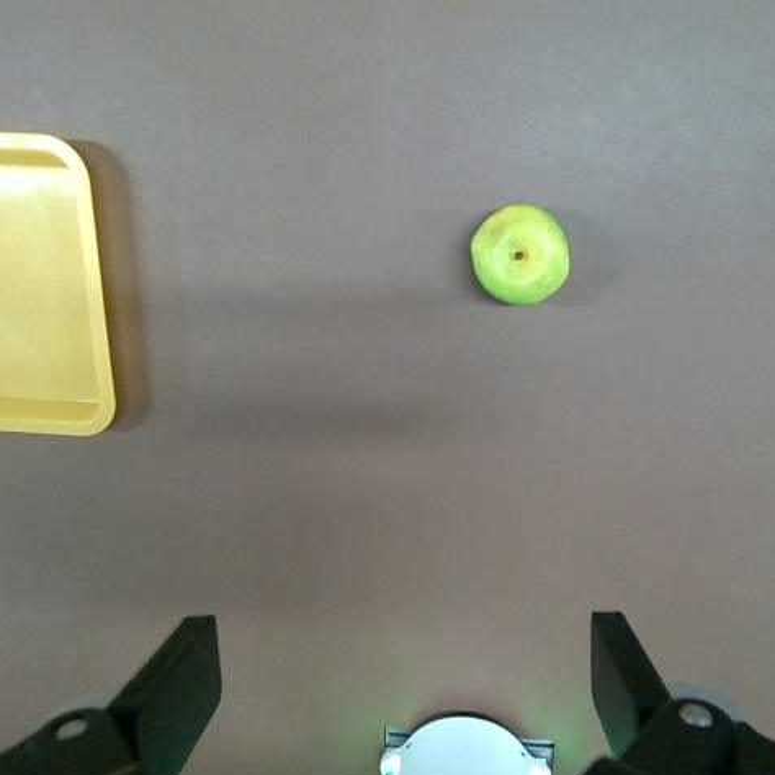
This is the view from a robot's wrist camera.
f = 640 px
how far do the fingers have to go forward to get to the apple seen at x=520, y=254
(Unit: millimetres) 320 millimetres
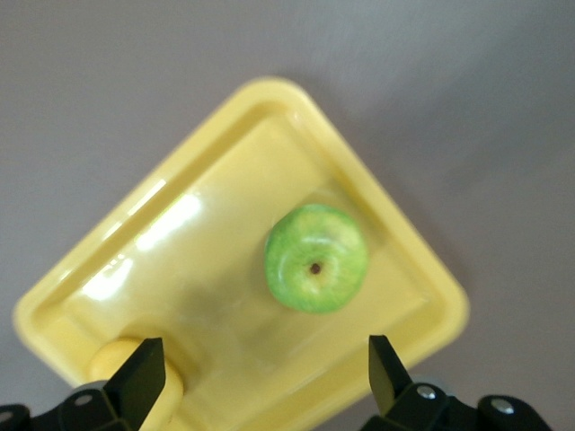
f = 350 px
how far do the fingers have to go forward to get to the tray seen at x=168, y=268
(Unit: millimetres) 159 millimetres
